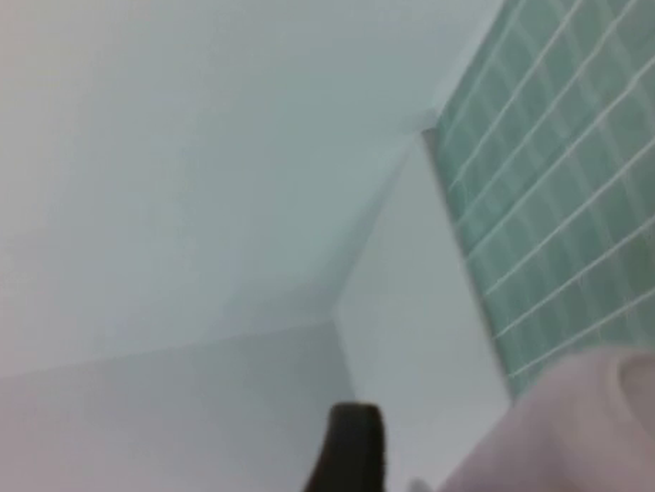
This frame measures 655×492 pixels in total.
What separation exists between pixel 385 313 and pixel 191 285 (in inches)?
9.78

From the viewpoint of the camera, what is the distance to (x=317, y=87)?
740 millimetres

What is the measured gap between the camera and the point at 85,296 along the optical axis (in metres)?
1.02

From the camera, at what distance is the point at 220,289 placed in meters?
1.12

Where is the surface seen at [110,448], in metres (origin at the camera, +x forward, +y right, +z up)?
(1.213, -0.308, -0.287)

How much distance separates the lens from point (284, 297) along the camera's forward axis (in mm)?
1215

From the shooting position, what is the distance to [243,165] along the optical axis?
0.84m

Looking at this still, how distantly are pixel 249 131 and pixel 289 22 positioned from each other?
0.510 feet

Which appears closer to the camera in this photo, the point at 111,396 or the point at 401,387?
the point at 401,387

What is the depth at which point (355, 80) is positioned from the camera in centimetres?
74.6

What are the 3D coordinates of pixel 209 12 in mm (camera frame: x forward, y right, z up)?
(609, -84, 167)

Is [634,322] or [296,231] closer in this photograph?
[634,322]

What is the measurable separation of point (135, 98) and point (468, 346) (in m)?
0.39

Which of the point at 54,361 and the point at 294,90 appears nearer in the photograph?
the point at 294,90

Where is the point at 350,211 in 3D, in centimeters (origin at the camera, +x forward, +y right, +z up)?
(100.8, 2.7, 4.1)

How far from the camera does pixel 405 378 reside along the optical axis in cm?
104.7

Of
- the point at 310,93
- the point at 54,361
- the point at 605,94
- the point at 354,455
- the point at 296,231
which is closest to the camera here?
the point at 354,455

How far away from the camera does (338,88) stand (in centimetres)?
75.2

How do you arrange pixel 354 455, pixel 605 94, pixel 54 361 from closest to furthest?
pixel 354 455 < pixel 605 94 < pixel 54 361

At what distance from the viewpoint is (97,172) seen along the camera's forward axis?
2.535ft

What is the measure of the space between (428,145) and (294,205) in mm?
172

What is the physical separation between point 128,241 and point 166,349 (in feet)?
1.27

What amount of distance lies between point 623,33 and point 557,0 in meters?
0.08
